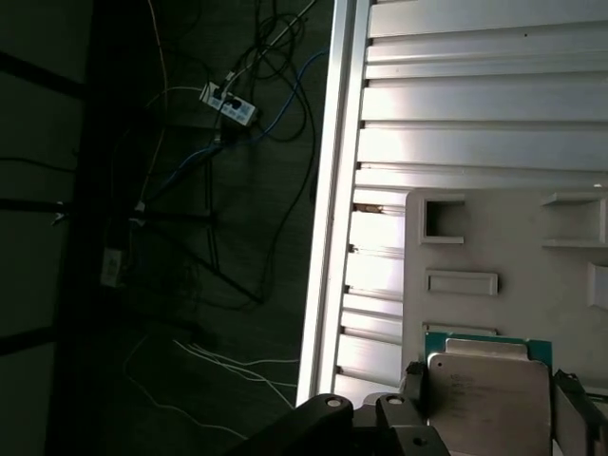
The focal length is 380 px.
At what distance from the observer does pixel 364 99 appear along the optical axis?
32.4 centimetres

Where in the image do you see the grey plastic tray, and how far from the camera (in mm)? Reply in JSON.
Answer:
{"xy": [513, 247], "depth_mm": 286}

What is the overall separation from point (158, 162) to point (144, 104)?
0.695 feet

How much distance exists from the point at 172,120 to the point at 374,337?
112.5 centimetres

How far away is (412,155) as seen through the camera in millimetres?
312

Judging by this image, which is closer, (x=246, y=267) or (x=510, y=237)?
(x=510, y=237)

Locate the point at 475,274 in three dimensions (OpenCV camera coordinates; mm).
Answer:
(130, 29, 283)

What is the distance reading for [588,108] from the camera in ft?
0.918

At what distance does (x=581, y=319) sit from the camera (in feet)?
0.900

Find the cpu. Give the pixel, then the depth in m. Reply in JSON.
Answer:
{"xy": [489, 375], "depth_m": 0.146}

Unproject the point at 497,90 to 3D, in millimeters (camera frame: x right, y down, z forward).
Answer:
(155, -115, 297)

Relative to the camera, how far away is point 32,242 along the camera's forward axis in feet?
4.300

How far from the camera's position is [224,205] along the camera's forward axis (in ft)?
3.798

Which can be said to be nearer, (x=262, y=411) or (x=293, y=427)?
(x=293, y=427)

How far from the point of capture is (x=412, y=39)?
314mm

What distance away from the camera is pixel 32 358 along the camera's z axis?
1.326 metres

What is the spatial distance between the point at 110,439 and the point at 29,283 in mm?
612

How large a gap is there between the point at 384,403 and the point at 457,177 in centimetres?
23.7
